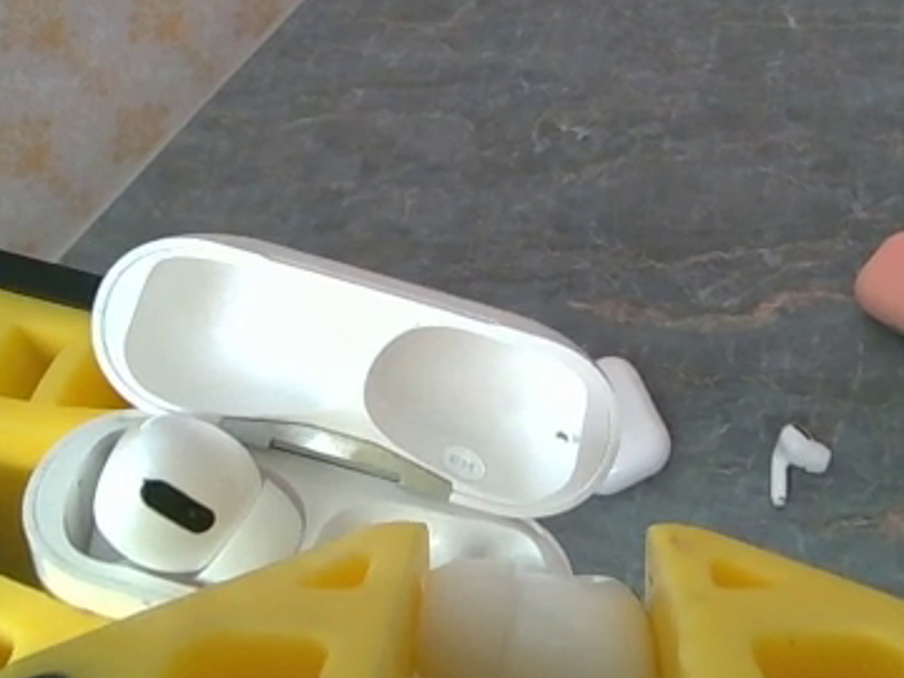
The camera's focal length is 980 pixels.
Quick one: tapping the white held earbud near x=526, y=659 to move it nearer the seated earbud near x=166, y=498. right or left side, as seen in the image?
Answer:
right
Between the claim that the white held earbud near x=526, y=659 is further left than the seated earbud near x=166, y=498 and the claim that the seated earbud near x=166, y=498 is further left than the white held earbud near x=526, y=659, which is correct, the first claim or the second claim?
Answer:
the second claim
